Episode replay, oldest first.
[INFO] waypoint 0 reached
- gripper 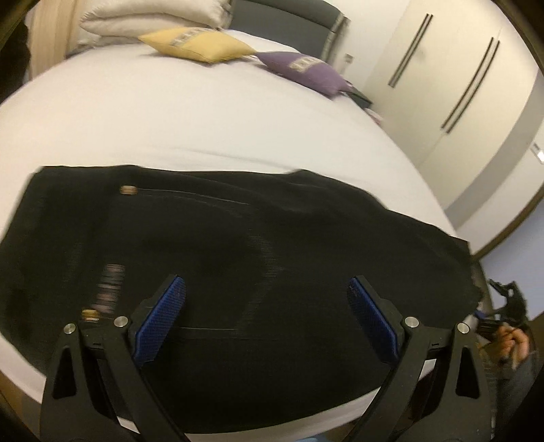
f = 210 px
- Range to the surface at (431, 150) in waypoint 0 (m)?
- 1.27 m
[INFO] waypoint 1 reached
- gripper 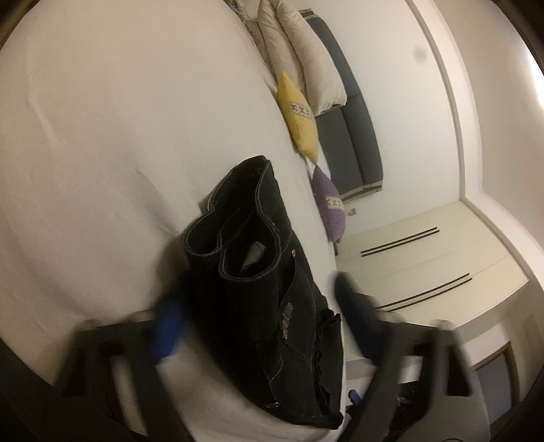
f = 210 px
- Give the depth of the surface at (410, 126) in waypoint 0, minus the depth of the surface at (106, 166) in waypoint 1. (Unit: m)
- 1.36 m
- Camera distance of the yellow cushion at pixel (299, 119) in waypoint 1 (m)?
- 0.70 m
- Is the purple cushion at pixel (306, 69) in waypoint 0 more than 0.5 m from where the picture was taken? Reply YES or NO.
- YES
